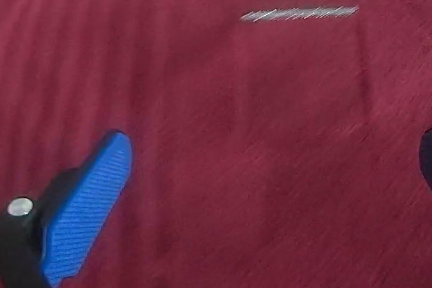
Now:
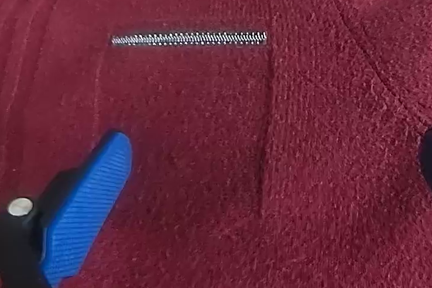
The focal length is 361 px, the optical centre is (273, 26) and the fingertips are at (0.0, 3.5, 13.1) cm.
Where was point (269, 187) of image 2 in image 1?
[368, 110]
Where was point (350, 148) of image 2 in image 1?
[416, 76]
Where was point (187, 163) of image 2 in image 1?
[310, 98]
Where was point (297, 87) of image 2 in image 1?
[378, 41]
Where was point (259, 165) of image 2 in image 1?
[361, 94]
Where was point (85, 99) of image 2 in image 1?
[228, 59]
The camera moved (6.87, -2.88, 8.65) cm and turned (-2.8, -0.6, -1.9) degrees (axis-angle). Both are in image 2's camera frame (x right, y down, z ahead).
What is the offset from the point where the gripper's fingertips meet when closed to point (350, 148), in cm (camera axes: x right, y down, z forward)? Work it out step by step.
Match in image 1: (416, 76)
Lens distortion: significant, but it mostly cancels in the depth
Corrected for the turn = (416, 76) rotated by (2.8, 0.6, 1.9) degrees = (418, 63)
Disparity in y = 63 - 148 = -85 px
Pixels from centre = 63 - 26 = 37 px
Depth = (focal length · move down - pixels from centre · move ahead) / disparity = (361 · (-2.88) - 37 · 8.65) / (-85) = (-1039.68 - 320.05) / (-85) = -1359.73 / (-85) = 16.0 cm
Right of the camera ≈ 3.6 cm
Down from the camera ≈ 5.8 cm
Offset = (right, down, depth) - fingertips = (3.6, 5.8, 16.0) - (0.0, 3.5, 13.1) = (3.6, 2.3, 2.9) cm
Would the fingertips close on that exact spot? no
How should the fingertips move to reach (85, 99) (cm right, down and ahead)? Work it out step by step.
Match in image 1: (228, 59)
Lens distortion: too large to triangulate
Estimated depth ≈ 16.6 cm
Right of the camera ≈ -9.8 cm
Down from the camera ≈ 3.8 cm
Offset = (right, down, depth) - fingertips = (-9.8, 3.8, 16.6) - (0.0, 3.5, 13.1) = (-9.8, 0.3, 3.5) cm
Would the fingertips close on that exact spot? no
